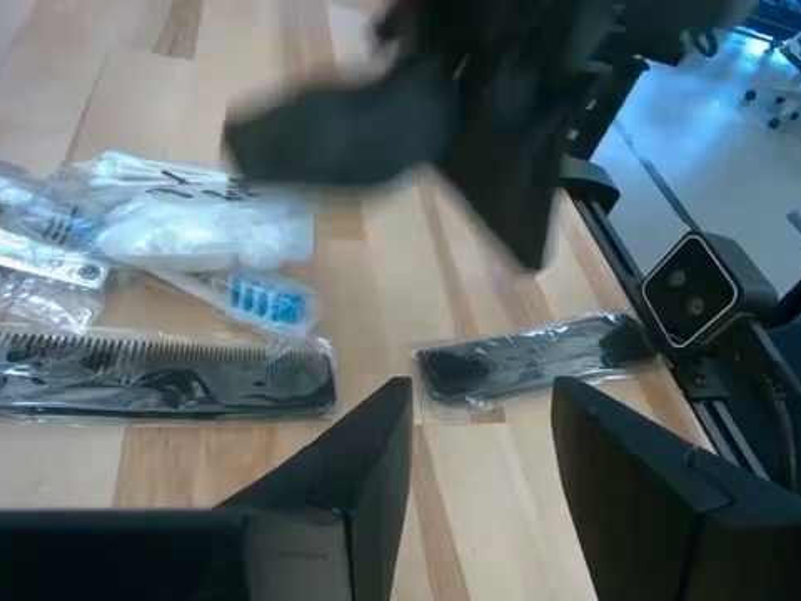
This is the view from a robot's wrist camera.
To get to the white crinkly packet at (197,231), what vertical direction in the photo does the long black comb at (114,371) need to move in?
up
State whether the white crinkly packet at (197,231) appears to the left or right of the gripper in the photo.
left
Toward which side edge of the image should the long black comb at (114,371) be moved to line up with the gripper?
right
